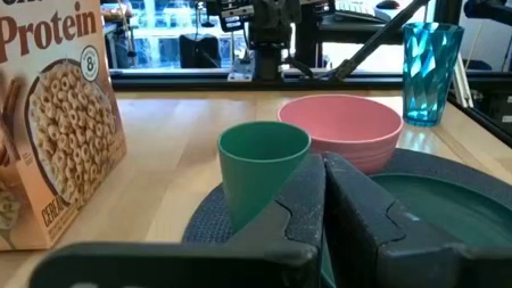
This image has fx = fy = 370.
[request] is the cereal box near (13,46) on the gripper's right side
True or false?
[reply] false
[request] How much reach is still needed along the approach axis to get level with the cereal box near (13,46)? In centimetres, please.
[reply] About 18.3 centimetres, forward only.
